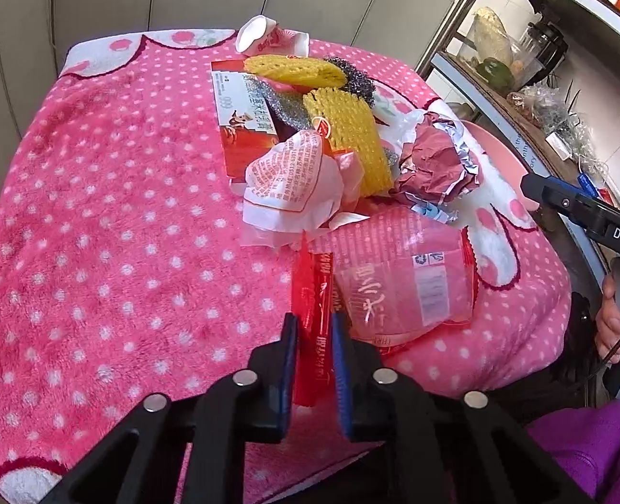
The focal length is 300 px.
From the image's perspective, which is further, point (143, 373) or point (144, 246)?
point (144, 246)

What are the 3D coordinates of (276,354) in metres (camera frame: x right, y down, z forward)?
(-0.011, 0.033, 0.091)

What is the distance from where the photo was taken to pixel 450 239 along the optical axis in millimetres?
147

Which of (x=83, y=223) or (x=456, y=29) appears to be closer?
(x=83, y=223)

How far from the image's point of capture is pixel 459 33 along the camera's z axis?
57.6 centimetres

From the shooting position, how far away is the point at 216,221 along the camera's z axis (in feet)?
0.548

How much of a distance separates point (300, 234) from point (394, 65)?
0.421 metres

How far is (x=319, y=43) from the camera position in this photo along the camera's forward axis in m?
0.355

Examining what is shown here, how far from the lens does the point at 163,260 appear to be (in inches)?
5.63

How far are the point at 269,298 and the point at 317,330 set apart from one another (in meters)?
0.045

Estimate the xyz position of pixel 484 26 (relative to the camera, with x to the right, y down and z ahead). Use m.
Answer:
(0.434, -0.567, 0.478)

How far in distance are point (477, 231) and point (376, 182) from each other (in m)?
0.127

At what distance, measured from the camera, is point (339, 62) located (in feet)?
0.805

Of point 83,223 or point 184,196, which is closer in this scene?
point 83,223

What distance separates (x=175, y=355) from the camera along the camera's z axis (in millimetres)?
120

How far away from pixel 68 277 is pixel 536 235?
1.394 feet

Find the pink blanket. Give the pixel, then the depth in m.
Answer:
(102, 233), 0.137 m

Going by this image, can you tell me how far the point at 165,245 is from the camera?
14.8 centimetres
